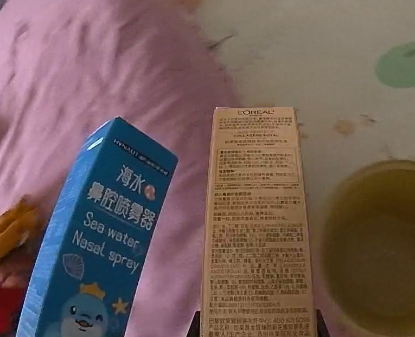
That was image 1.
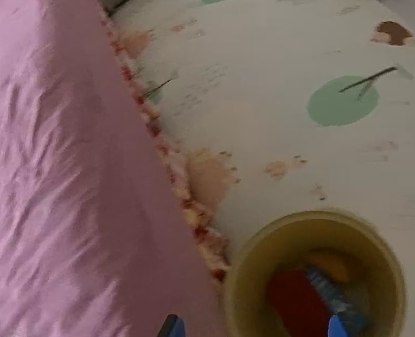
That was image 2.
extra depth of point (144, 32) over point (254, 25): 22.6 centimeters.
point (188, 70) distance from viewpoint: 112.6 centimeters.
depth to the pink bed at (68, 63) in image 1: 51.0 centimeters.
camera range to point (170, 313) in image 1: 27.1 centimeters.
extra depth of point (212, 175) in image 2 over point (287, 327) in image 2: 28.6 centimeters.
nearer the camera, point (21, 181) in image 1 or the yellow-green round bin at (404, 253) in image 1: Point (21, 181) in image 1.
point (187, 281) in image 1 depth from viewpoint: 27.6 centimeters.
